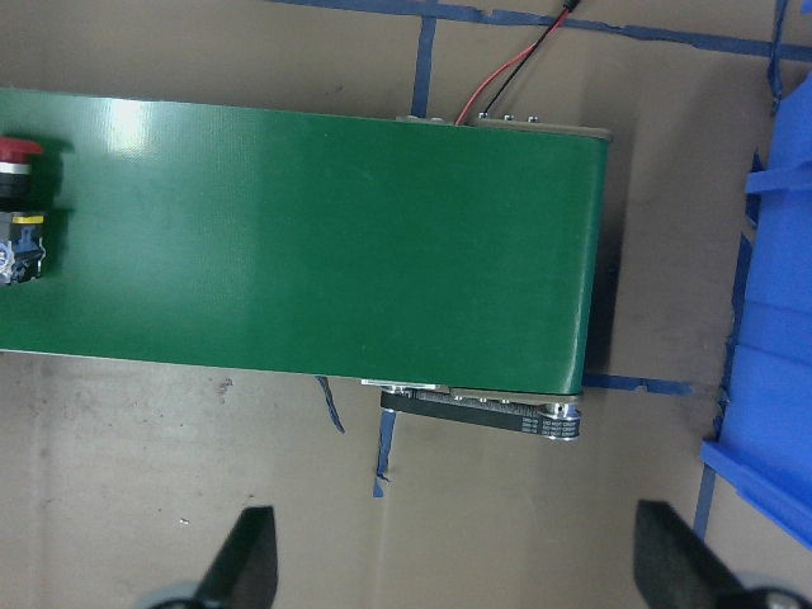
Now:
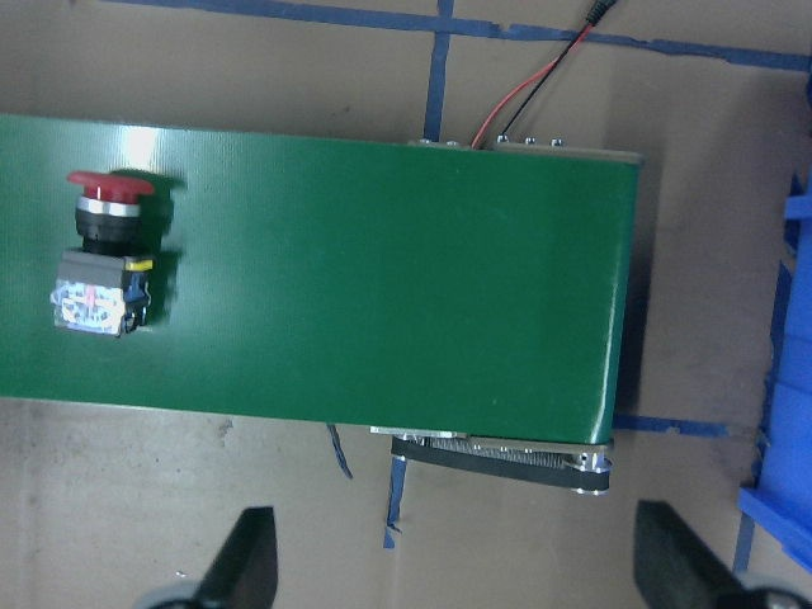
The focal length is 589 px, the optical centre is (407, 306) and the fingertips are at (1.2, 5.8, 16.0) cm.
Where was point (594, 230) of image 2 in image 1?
[566, 199]
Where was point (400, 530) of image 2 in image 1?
[389, 480]
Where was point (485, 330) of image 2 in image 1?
[464, 290]
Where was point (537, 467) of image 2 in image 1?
[514, 416]
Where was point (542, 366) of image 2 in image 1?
[518, 323]
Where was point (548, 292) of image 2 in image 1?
[523, 256]
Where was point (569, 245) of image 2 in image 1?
[543, 213]
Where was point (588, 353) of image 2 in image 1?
[559, 311]
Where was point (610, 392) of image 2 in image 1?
[581, 348]
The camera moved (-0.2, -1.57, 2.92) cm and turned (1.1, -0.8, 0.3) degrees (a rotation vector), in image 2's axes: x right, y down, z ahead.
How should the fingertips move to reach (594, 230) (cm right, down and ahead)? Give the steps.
Match in image 1: (566, 199)
Lens distortion: small
Corrected for the turn = (566, 199) rotated by (-1.1, 0.8, -0.3) degrees = (574, 209)
Disparity in y = 209 - 230 = -21 px
Pixels from centre = 209 - 306 = -97 px
Depth = (focal length × move down - pixels from centre × move ahead) / disparity = (589 × (-1.57) - (-97) × 2.92) / (-21) = (-924.73 - (-283.24)) / (-21) = -641.49 / (-21) = 30.5 cm
Right of the camera = (x - centre x) × depth / focal length = (594 - 407) × 30.5 / 589 = 9.7 cm
Down from the camera = (y - centre y) × depth / focal length = (230 - 306) × 30.5 / 589 = -3.9 cm
Offset = (right, down, depth) - fingertips = (9.7, -3.9, 30.5) - (1.2, 5.8, 16.0) = (8.5, -9.7, 14.5) cm
Between the fingers? no
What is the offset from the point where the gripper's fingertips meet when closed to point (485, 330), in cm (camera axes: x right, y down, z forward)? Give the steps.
Match in image 1: (464, 290)
Lens distortion: small
Corrected for the turn = (464, 290) rotated by (-1.1, 0.8, -0.3) degrees = (472, 301)
Disparity in y = 301 - 330 = -29 px
Pixels from centre = 301 - 306 = -5 px
Depth = (focal length × move down - pixels from centre × move ahead) / disparity = (589 × (-1.57) - (-5) × 2.92) / (-29) = (-924.73 - (-14.6)) / (-29) = -910.13 / (-29) = 31.4 cm
Right of the camera = (x - centre x) × depth / focal length = (485 - 407) × 31.4 / 589 = 4.2 cm
Down from the camera = (y - centre y) × depth / focal length = (330 - 306) × 31.4 / 589 = 1.3 cm
Offset = (right, down, depth) - fingertips = (4.2, 1.3, 31.4) - (1.2, 5.8, 16.0) = (3.0, -4.5, 15.4) cm
Between the fingers? no
